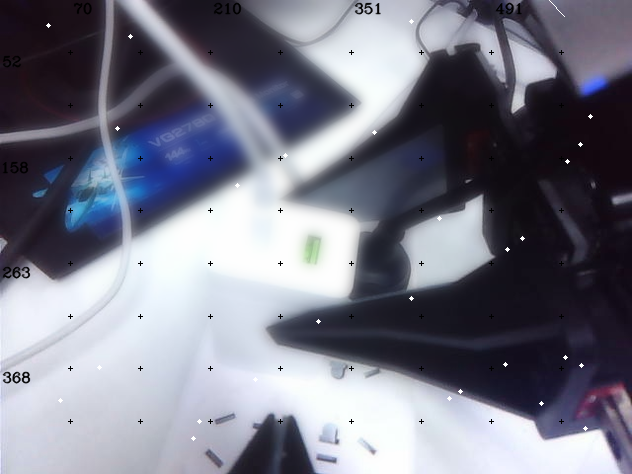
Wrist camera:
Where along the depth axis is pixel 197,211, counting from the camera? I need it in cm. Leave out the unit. 26.1
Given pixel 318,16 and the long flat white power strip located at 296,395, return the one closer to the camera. long flat white power strip located at 296,395
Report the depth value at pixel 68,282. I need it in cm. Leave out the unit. 22.3
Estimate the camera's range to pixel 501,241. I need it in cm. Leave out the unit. 15.1
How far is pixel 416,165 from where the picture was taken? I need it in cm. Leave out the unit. 16.6
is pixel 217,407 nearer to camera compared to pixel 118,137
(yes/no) Yes
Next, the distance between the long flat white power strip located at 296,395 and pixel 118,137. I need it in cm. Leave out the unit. 18.8
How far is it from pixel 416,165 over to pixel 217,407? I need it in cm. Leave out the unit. 13.2
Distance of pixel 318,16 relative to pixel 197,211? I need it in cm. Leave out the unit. 25.8
